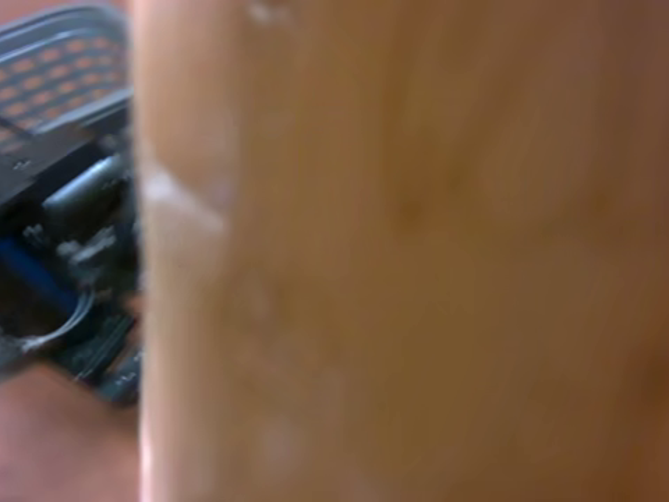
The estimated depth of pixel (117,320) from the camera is 34.3 cm.
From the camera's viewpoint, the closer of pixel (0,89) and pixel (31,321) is pixel (31,321).
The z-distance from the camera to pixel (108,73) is 63.7 cm.
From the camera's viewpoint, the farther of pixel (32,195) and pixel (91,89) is pixel (91,89).
